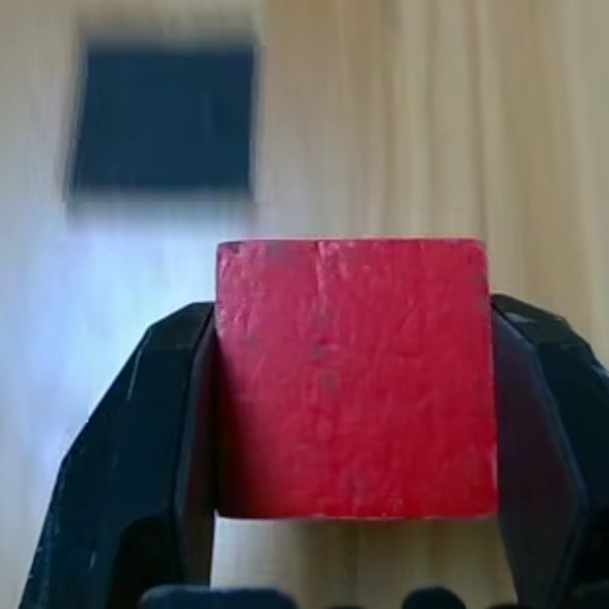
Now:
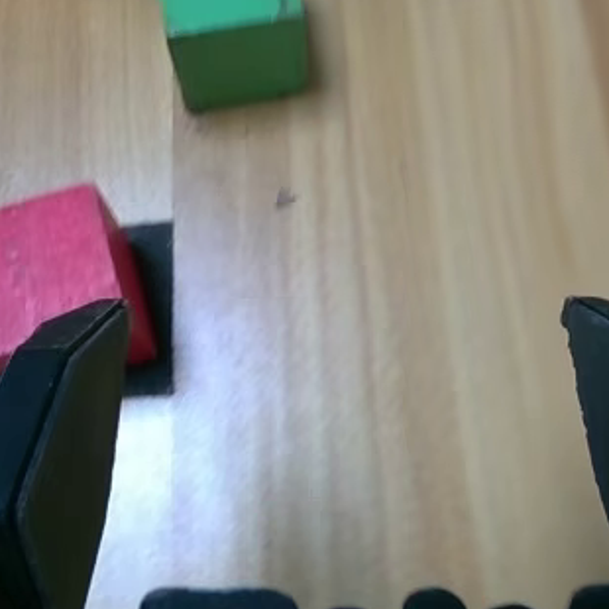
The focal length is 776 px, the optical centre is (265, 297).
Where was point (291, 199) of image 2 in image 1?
[397, 23]
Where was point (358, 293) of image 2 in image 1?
[471, 125]
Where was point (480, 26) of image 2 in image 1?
out of view
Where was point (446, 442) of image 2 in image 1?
[567, 296]
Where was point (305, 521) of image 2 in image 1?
hidden
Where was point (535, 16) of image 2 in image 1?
out of view
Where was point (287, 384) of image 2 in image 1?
[382, 217]
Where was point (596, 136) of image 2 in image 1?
out of view
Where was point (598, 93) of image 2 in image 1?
out of view
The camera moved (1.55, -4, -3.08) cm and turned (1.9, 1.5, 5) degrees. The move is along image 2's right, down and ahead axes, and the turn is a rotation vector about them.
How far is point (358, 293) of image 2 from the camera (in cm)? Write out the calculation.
Match in image 1: (471, 125)
Lens distortion: small
Corrected for the turn = (471, 125) rotated by (-1.9, -1.5, -5) degrees = (434, 137)
Disparity in y = 137 − 293 = -156 px
Pixels from centre = 137 − 297 = -160 px
Depth = (focal length × move down − pixels from centre × move ahead) / disparity = (776 × (-4) − (-160) × (-3.08)) / (-156) = (-3104 − 492.8) / (-156) = -3596.8 / (-156) = 23.1 cm
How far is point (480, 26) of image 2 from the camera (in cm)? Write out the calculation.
Match in image 1: out of view, so can't triangulate
Depth ≈ 25.7 cm
